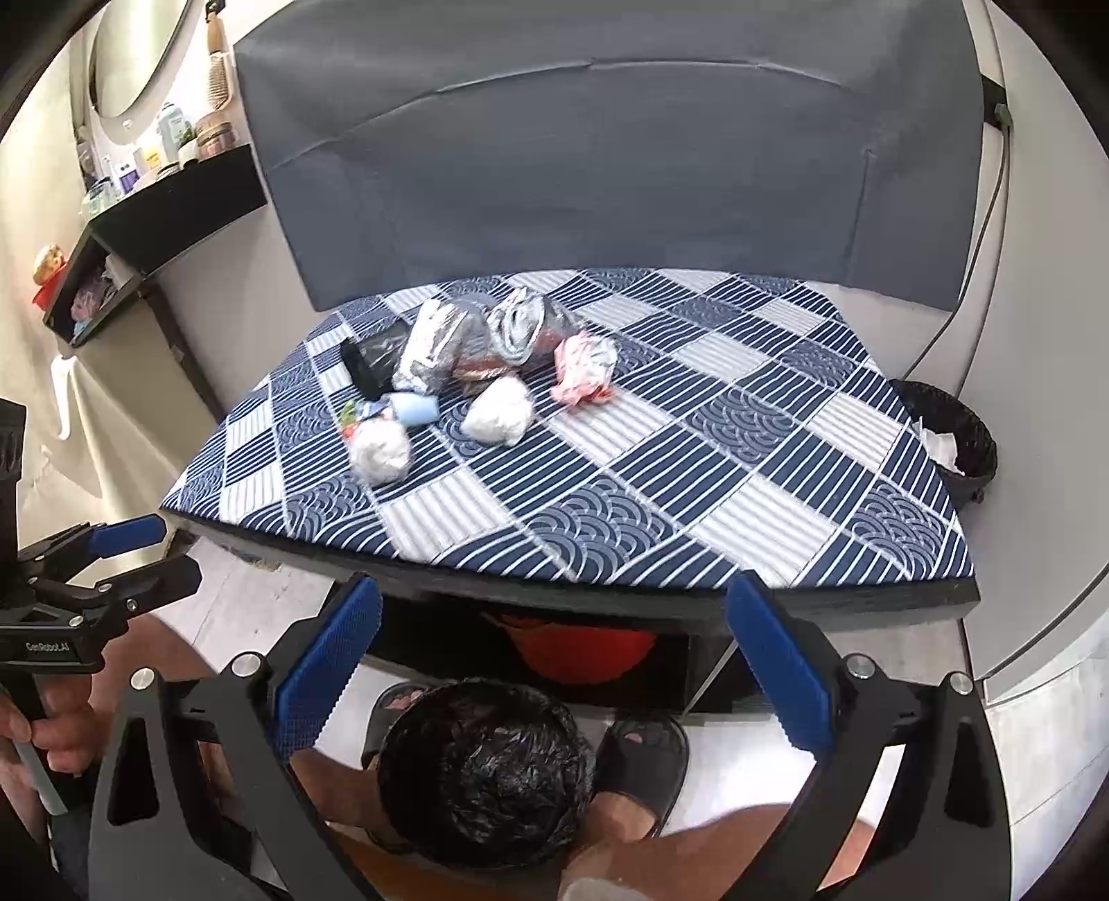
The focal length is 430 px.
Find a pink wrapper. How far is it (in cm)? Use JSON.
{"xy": [584, 366], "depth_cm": 32.8}
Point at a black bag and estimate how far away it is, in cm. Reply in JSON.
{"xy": [486, 770], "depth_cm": 46.4}
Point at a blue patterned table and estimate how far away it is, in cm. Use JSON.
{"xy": [762, 486], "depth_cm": 26.5}
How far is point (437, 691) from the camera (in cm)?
43.1
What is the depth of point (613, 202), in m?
0.49
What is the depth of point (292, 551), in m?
0.29
